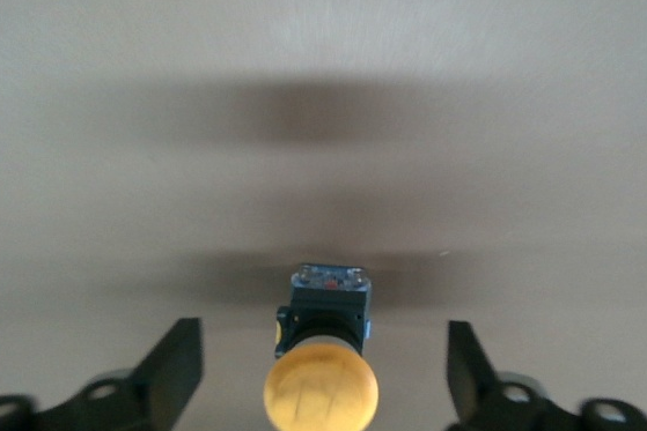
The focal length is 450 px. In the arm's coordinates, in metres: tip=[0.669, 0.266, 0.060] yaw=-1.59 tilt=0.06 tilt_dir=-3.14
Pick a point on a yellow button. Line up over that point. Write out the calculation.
Yellow button: at (322, 389)
Spot straight below the gripper: (328, 335)
Offset right in the image: about -0.001 m
Offset up in the image: about -0.008 m
Image right, in the arm's axes = (cos(yaw), sin(yaw)) = (cos(-1.59), sin(-1.59)) = (-0.019, -1.000)
Image up, in the arm's axes = (-sin(yaw), cos(yaw)) = (1.000, -0.019)
Move = offset right * image right + offset up * image up = -0.001 * (-0.019, -1.000) + (-0.008) * (1.000, -0.019) = (-0.008, 0.001) m
Target = tip + move = (0.669, 0.266) + (-0.008, 0.001) = (0.661, 0.267) m
Distance to move = sqrt((-0.008)^2 + 0.001^2) = 0.008 m
Lined up already (within 0.02 m)? 0.008 < 0.02, so yes
